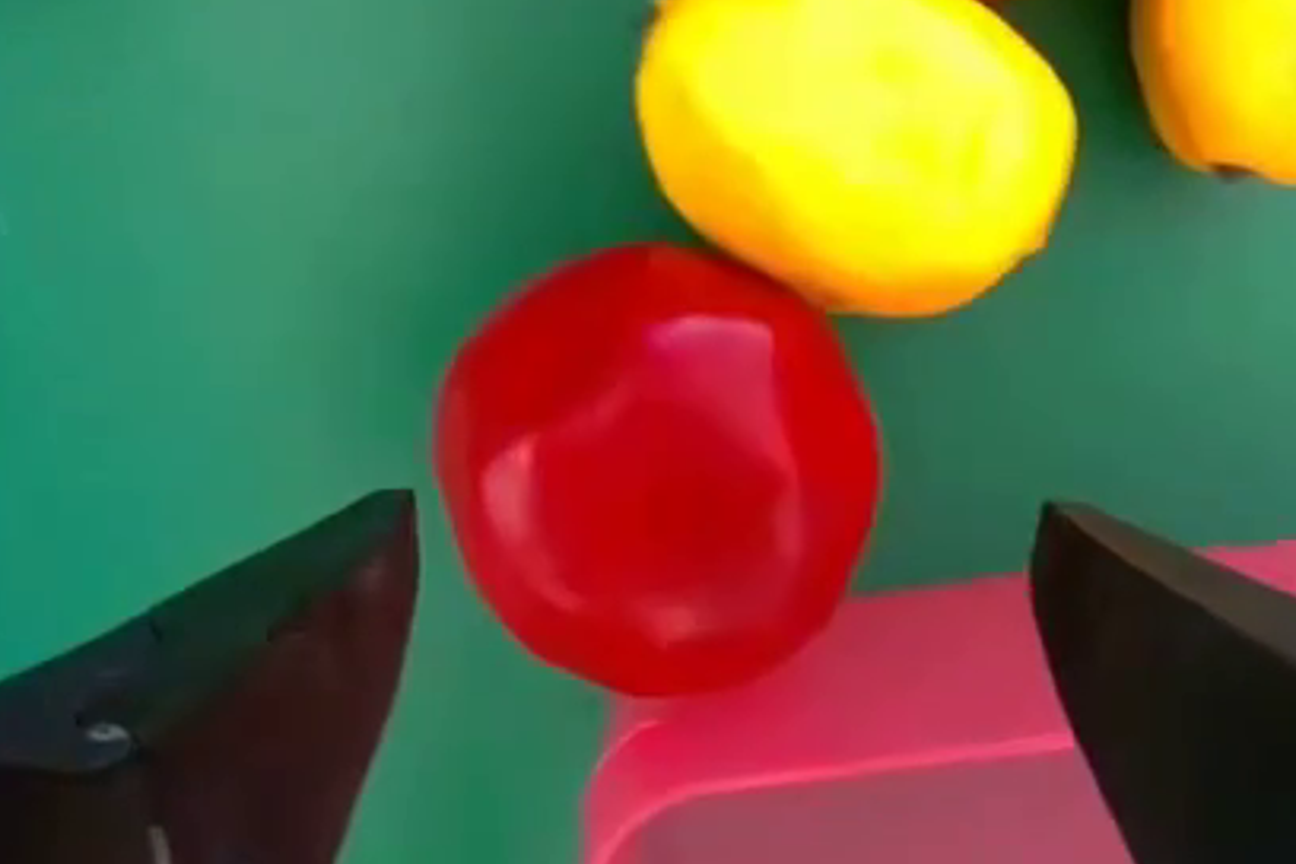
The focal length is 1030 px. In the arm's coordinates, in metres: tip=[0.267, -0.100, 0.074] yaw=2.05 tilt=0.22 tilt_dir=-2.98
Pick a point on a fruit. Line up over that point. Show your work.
Fruit: at (655, 433)
Going straight down, the gripper lands at: (692, 483)
Error right in the image ≈ -0.004 m
Error up in the image ≈ 0.007 m
Image right, in the arm's axes = (cos(yaw), sin(yaw)) = (cos(2.05), sin(2.05)) = (-0.461, 0.887)
Image up, in the arm's axes = (-sin(yaw), cos(yaw)) = (-0.887, -0.461)
Move = error right · image right + error up · image up = -0.004 · (-0.461, 0.887) + 0.007 · (-0.887, -0.461) = (-0.004, -0.007) m
New position = tip + move = (0.267, -0.100) + (-0.004, -0.007) = (0.263, -0.107) m
Distance to move = √((-0.004)² + (-0.007)²) = 0.008 m
Lined up already (within 0.02 m)? 0.008 < 0.02, so yes
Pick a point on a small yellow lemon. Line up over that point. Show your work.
Small yellow lemon: at (852, 106)
Going straight down, the gripper lands at: (692, 483)
Error right in the image ≈ 0.024 m
Error up in the image ≈ 0.049 m
Image right, in the arm's axes = (cos(yaw), sin(yaw)) = (cos(2.05), sin(2.05)) = (-0.461, 0.887)
Image up, in the arm's axes = (-sin(yaw), cos(yaw)) = (-0.887, -0.461)
Move = error right · image right + error up · image up = 0.024 · (-0.461, 0.887) + 0.049 · (-0.887, -0.461) = (-0.055, -0.001) m
New position = tip + move = (0.267, -0.100) + (-0.055, -0.001) = (0.212, -0.101) m
Distance to move = √((-0.055)² + (-0.001)²) = 0.055 m
Lined up already (within 0.02 m)? 0.055 ≥ 0.02, so no
